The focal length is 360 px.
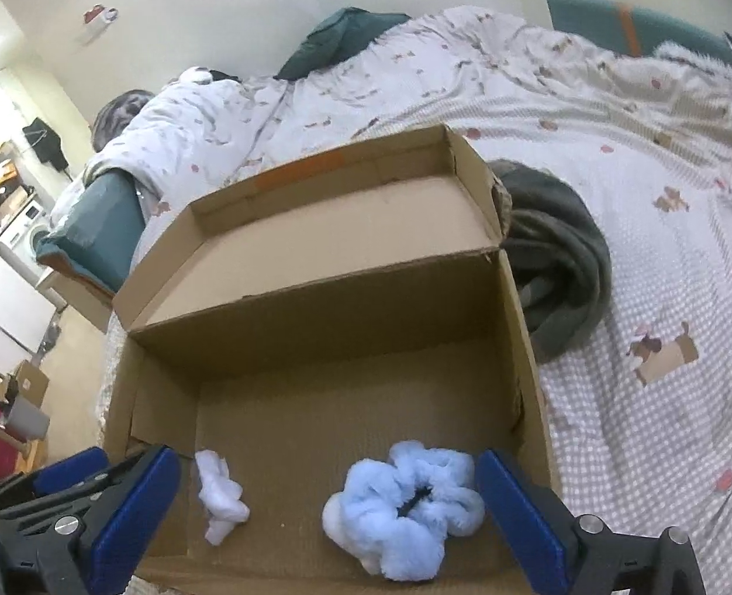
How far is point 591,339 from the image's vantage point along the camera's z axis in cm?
25.4

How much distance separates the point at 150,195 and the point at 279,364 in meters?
0.58

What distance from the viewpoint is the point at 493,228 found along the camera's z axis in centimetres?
20.8

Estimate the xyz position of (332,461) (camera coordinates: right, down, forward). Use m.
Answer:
(-0.024, 0.124, 0.251)

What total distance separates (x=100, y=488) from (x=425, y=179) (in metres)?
0.34

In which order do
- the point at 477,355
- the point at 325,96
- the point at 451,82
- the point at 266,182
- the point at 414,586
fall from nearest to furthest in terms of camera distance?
the point at 414,586, the point at 477,355, the point at 266,182, the point at 451,82, the point at 325,96

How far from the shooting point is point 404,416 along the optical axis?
0.26m

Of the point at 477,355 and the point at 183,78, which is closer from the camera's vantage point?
the point at 477,355

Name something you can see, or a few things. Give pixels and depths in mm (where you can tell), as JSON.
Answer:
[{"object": "open brown cardboard box", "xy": [335, 403], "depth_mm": 279}, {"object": "white floral quilt", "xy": [393, 76], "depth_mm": 913}, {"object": "grey-and-white checked sheet", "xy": [686, 456]}, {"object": "knotted white sock roll", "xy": [219, 494], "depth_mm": 230}, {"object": "crumpled dark grey-green garment", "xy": [563, 269], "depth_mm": 250}]

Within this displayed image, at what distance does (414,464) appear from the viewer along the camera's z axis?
200mm

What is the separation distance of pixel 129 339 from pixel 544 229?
1.128ft

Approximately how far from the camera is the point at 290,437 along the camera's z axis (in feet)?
0.89

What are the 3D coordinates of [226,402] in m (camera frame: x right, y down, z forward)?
(-0.129, 0.096, 0.306)

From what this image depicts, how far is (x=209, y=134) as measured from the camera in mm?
862

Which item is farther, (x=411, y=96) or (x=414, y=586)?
(x=411, y=96)

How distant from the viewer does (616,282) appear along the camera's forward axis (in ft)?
0.86

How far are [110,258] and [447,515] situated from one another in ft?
2.03

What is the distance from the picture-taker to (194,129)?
85.7 centimetres
